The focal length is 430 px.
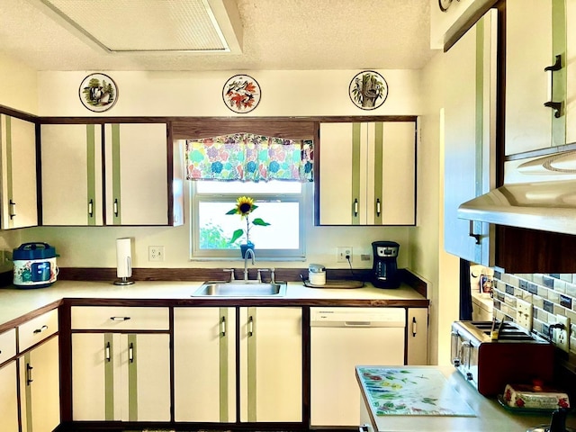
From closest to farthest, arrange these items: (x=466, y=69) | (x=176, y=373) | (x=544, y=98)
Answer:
(x=544, y=98)
(x=466, y=69)
(x=176, y=373)

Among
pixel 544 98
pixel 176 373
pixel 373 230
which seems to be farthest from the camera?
pixel 373 230

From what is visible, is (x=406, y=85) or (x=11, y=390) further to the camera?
(x=406, y=85)

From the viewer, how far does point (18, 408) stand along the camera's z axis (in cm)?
231

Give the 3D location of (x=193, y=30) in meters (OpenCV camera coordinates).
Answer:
(-0.45, -0.89, 2.05)

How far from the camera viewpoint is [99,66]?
2.88m

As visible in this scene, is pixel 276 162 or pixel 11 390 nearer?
pixel 11 390

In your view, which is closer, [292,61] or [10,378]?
[10,378]

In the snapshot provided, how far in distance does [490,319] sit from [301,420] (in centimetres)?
142

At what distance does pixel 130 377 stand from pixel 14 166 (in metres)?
1.53

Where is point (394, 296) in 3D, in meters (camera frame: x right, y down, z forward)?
(0.68, 0.51, 2.73)

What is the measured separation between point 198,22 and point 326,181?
1.35 meters

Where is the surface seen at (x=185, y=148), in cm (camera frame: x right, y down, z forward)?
(-74, -49, 311)

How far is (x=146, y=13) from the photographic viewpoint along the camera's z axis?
1867mm

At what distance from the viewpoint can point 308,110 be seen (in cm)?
296

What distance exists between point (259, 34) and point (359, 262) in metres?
1.75

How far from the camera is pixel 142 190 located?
9.68ft

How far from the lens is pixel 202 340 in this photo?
2.71m

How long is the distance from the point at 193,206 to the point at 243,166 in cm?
53

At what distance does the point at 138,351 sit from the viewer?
2.71 m

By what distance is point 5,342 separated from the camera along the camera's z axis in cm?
217

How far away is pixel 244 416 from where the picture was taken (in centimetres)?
273

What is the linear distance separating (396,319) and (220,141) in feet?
5.59
